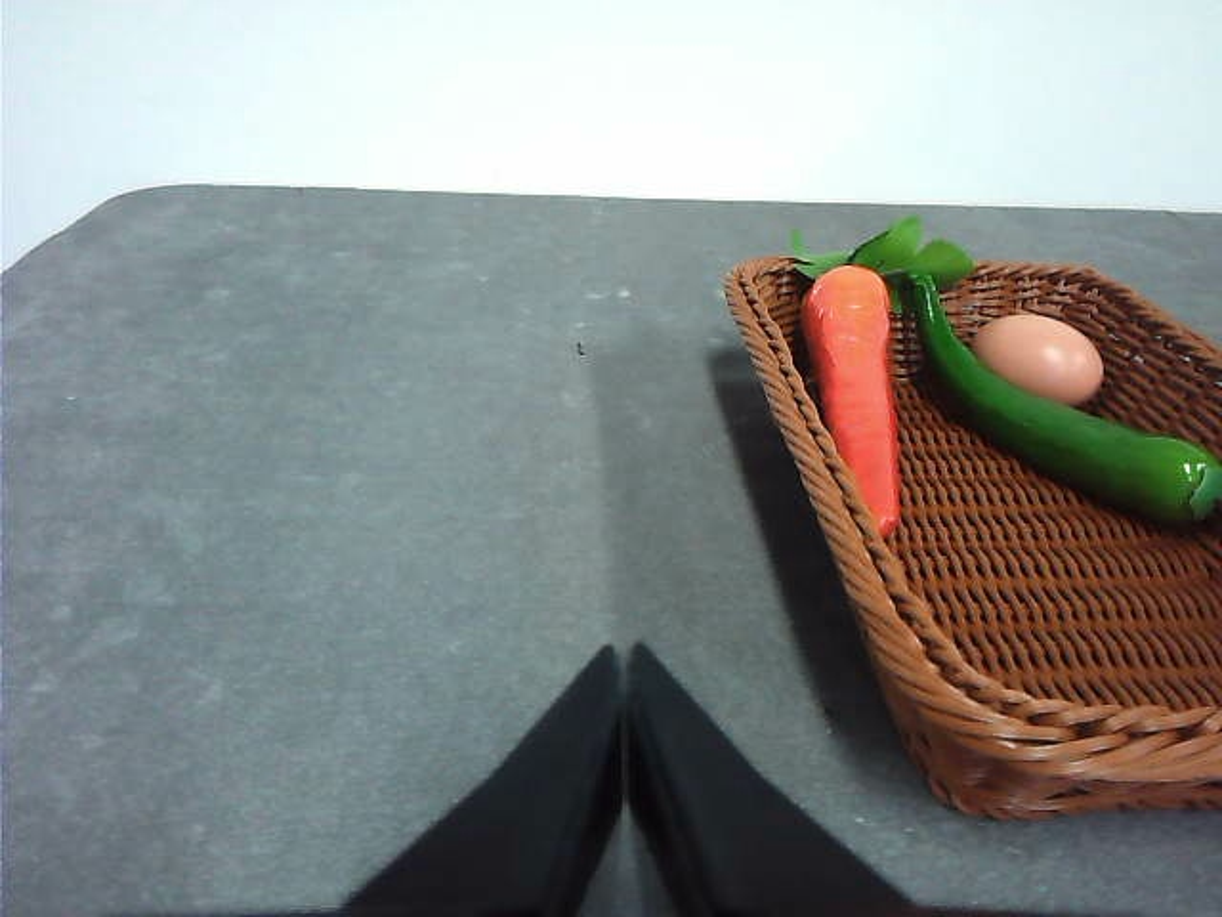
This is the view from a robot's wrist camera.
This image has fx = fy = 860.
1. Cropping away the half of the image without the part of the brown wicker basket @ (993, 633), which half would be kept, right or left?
right
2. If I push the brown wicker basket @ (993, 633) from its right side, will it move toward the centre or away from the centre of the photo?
toward the centre
